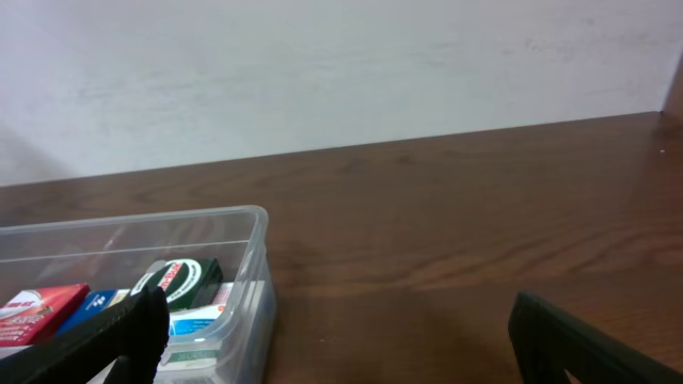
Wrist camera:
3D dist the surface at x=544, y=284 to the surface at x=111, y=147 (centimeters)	68
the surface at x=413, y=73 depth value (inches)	22
